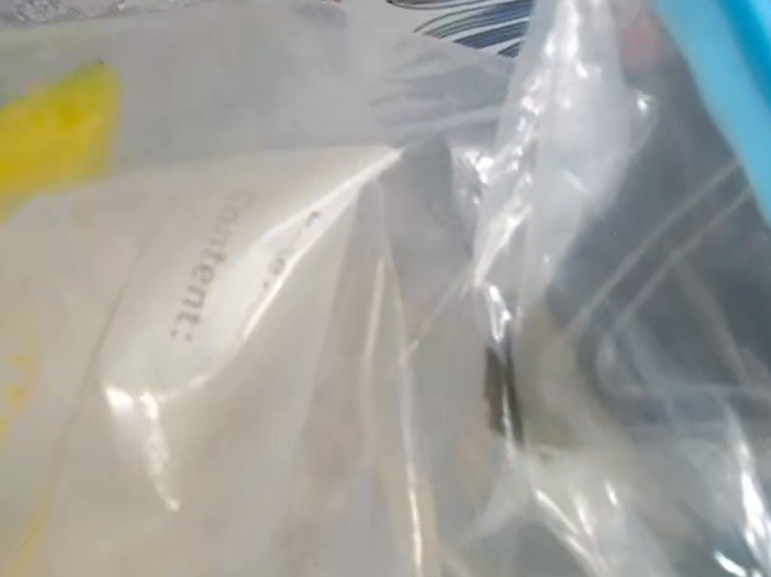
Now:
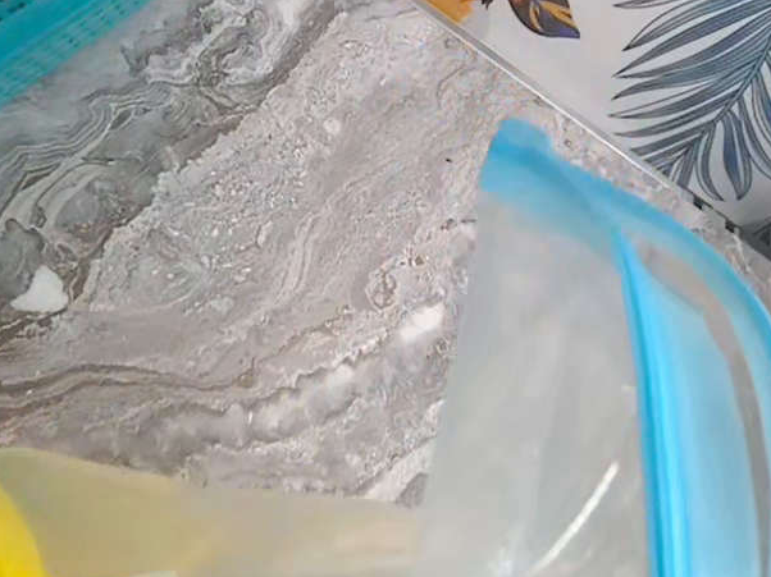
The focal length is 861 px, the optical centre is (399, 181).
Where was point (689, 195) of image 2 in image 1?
hidden
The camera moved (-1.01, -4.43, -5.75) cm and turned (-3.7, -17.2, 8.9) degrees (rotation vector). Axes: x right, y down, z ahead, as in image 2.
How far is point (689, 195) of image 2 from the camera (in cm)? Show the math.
Same point in image 1: hidden, so can't triangulate
Estimated depth ≈ 68.0 cm
